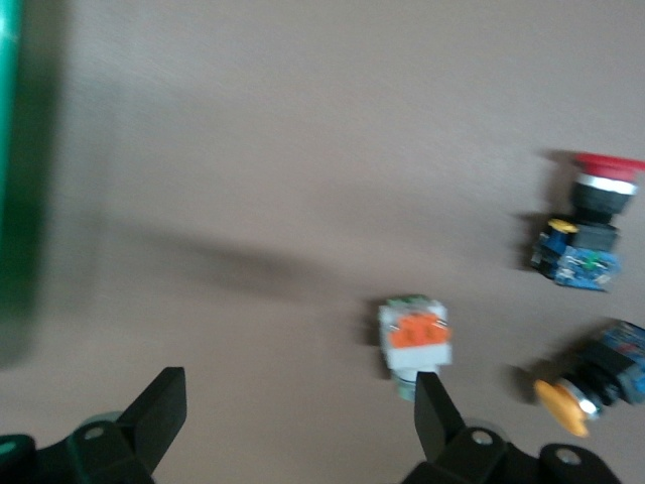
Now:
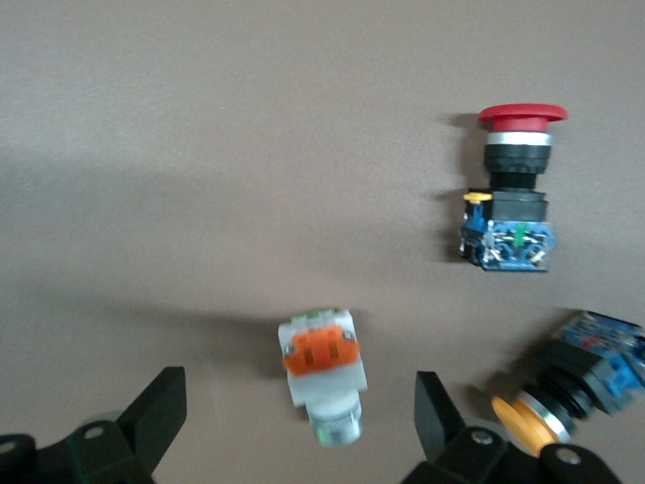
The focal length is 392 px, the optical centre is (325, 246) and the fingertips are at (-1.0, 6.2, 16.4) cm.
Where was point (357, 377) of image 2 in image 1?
[445, 355]
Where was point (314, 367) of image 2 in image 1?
[413, 343]
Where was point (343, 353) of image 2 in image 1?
[436, 335]
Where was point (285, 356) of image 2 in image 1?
[390, 331]
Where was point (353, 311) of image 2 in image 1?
[441, 301]
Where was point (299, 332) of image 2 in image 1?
[403, 314]
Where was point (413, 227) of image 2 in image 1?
[498, 238]
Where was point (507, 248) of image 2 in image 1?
[577, 269]
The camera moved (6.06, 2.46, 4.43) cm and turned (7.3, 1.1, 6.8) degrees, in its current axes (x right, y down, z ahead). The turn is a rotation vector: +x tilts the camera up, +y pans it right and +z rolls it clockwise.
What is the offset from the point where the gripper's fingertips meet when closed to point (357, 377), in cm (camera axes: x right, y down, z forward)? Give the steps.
Match in image 1: (445, 355)
Lens distortion: small
With the camera's turn undone = (445, 355) rotated by (-7.3, -1.1, -6.8) degrees = (457, 395)
Disparity in x = 457 - 357 = 100 px
Pixels from centre = 457 - 325 = 132 px
Depth = (focal length · move right - pixels from centre · move ahead) / disparity = (392 · 6.06 - 132 · 4.43) / 100 = (2375.52 - 584.76) / 100 = 1790.76 / 100 = 17.9 cm
Right of the camera = (x - centre x) · depth / focal length = (357 - 325) · 17.9 / 392 = 1.5 cm
Down from the camera = (y - centre y) · depth / focal length = (377 - 246) · 17.9 / 392 = 6.0 cm
Offset = (right, down, depth) - fingertips = (1.5, 6.0, 17.9) - (-1.0, 6.2, 16.4) = (2.5, -0.2, 1.5) cm
Would closing now pinch that exact spot? no
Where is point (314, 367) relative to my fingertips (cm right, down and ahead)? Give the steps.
Match in image 1: (413, 343)
Lens distortion: small
With the camera's turn undone = (413, 343) rotated by (-7.3, -1.1, -6.8) degrees = (423, 386)
Disparity in x = 423 - 314 = 109 px
Pixels from centre = 423 - 325 = 98 px
Depth = (focal length · move right - pixels from centre · move ahead) / disparity = (392 · 6.06 - 98 · 4.43) / 109 = (2375.52 - 434.14) / 109 = 1941.38 / 109 = 17.8 cm
Right of the camera = (x - centre x) · depth / focal length = (314 - 325) · 17.8 / 392 = -0.5 cm
Down from the camera = (y - centre y) · depth / focal length = (367 - 246) · 17.8 / 392 = 5.5 cm
Offset = (right, down, depth) - fingertips = (-0.5, 5.5, 17.8) - (-1.0, 6.2, 16.4) = (0.5, -0.7, 1.4) cm
Would closing now pinch that exact spot? no
